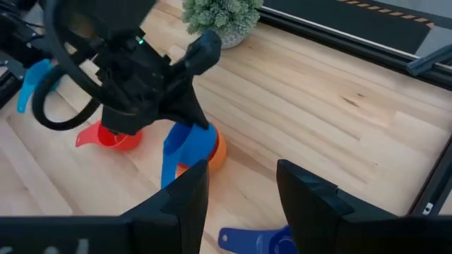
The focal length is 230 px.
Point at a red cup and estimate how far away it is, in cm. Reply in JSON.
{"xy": [96, 135], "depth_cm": 42.5}
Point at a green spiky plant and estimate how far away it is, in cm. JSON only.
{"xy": [228, 16], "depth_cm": 38.5}
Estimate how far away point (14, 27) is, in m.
0.570
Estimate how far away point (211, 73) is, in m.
0.468
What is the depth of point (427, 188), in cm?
29.5
